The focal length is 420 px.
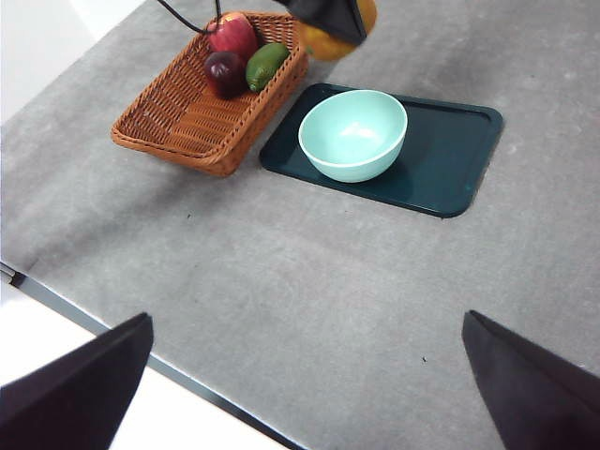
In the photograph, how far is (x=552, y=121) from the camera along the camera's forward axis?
1.567 feet

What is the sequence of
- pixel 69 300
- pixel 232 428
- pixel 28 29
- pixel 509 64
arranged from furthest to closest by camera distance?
pixel 28 29 > pixel 509 64 > pixel 69 300 > pixel 232 428

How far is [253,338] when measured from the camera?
412mm

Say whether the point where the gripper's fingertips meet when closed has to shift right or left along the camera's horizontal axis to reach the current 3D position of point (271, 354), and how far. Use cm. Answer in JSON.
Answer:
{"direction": "left", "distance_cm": 3.5}

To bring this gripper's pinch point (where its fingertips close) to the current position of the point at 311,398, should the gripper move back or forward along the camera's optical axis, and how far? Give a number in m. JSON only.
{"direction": "forward", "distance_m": 0.245}

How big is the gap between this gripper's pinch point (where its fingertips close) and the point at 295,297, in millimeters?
307

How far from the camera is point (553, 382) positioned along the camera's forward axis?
83 mm

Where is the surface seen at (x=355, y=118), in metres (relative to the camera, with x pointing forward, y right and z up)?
(0.514, 0.059, 0.128)

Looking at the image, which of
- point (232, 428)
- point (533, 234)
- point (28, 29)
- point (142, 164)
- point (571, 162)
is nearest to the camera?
point (232, 428)

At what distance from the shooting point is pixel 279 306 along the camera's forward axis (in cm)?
42.5

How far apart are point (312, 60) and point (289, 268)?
1.186 feet

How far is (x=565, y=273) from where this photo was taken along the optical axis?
37.8cm

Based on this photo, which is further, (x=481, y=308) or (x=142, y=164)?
(x=142, y=164)

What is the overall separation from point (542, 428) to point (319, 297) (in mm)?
337

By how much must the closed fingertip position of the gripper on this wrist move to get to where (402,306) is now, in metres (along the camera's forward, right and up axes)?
(0.273, 0.088, -0.048)

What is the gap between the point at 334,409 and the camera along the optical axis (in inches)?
14.13

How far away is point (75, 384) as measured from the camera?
88mm

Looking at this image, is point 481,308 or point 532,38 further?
point 532,38

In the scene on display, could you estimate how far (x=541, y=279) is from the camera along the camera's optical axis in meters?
0.380

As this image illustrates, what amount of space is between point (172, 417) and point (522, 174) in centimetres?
42.2

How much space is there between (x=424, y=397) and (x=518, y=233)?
182 millimetres

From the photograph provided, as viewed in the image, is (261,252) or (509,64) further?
(509,64)

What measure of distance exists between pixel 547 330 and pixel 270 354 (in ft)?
0.792

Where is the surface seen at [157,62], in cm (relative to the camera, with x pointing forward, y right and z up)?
(75.0, -26.5, 28.5)

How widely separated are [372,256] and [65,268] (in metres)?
0.376

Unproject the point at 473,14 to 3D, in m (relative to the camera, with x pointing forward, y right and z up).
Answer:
(0.620, 0.243, 0.306)

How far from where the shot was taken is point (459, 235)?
424 millimetres
